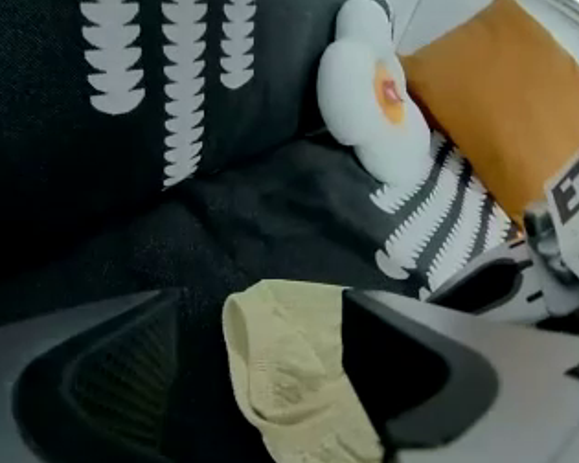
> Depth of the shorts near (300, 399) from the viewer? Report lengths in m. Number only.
0.19
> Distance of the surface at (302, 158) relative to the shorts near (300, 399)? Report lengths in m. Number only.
0.30
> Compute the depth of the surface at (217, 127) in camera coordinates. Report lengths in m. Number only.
0.29
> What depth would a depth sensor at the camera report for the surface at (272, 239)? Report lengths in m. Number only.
0.31
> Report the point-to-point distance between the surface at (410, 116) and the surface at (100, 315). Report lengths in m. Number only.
0.58
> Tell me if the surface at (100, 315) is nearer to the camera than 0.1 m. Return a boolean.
True
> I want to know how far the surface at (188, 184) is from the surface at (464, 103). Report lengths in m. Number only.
0.56
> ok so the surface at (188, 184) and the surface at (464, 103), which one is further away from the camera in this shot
surface at (464, 103)
